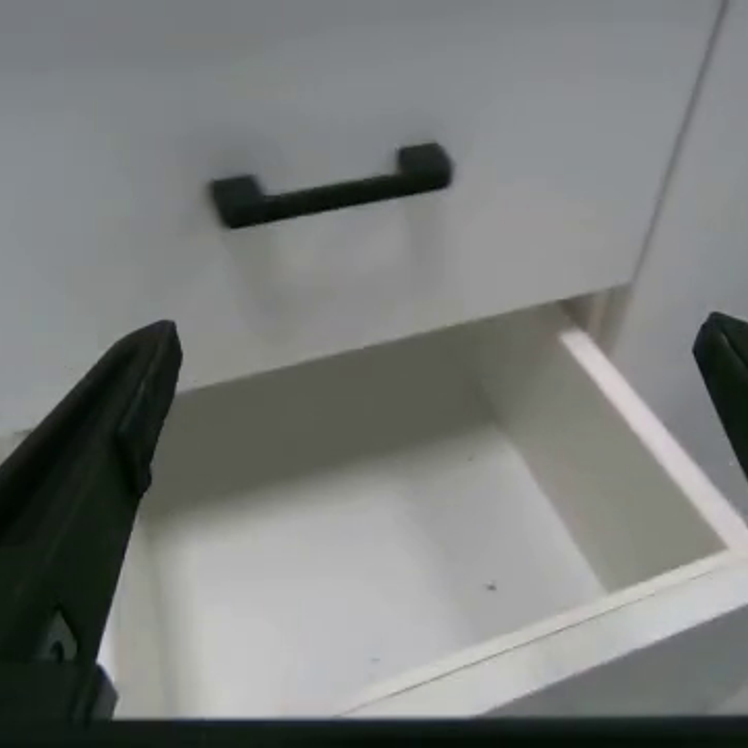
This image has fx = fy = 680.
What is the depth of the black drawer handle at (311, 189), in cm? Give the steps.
Actual size ≈ 10.2 cm
Endpoints: (214, 206), (452, 165)
Size in pixels = √((452 - 214)² + (206 - 165)²) = 242 px
Depth = focal length · actual size / size in pixels = 680 · 10.2 / 242 = 28.7 cm
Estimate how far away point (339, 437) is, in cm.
54.2
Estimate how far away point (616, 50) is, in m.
0.306
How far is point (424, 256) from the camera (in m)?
0.343
